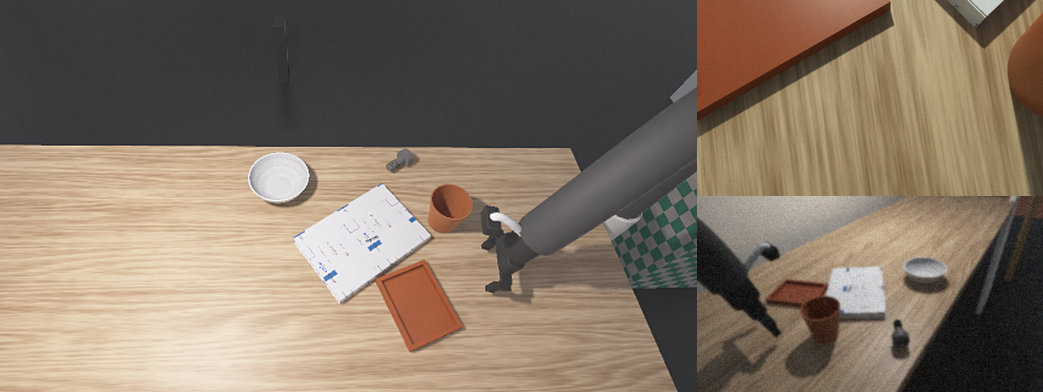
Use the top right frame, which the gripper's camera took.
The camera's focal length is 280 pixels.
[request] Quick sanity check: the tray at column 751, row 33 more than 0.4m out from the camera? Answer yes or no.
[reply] no
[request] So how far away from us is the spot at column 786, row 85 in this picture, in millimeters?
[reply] 183mm
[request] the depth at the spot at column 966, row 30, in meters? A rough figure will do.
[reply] 0.18m
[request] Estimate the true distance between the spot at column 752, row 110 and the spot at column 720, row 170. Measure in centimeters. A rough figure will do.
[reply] 4cm
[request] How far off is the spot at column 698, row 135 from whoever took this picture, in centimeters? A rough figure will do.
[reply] 18cm
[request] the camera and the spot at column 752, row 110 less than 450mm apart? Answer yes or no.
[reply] yes
